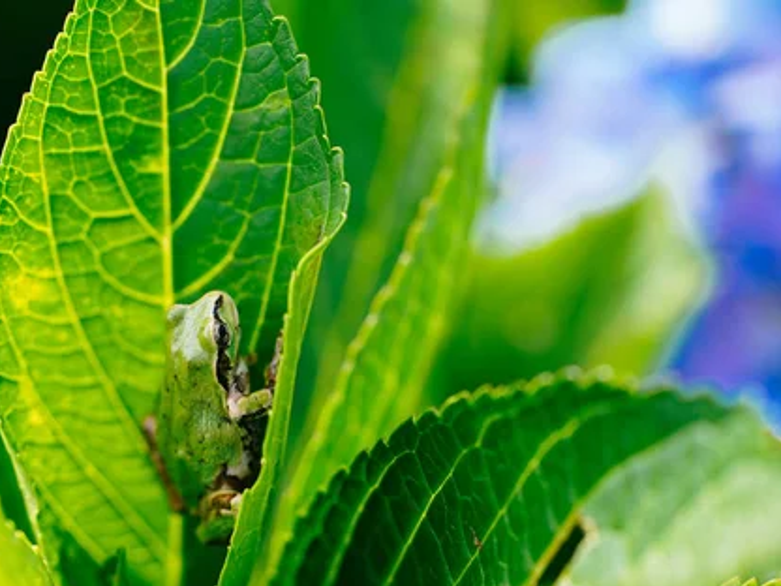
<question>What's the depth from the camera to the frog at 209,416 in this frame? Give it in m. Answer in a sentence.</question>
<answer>From the lens, the frog at 209,416 is about 0.261 metres away.</answer>
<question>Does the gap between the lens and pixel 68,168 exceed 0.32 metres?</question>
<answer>No.</answer>
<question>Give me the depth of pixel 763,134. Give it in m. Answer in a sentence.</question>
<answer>Measured from the camera, pixel 763,134 is 0.381 metres away.</answer>
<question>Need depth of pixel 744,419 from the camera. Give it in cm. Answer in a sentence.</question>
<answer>Pixel 744,419 sits 29.3 centimetres from the camera.</answer>
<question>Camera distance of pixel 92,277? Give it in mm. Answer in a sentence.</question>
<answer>Pixel 92,277 has a depth from the camera of 257 millimetres.</answer>
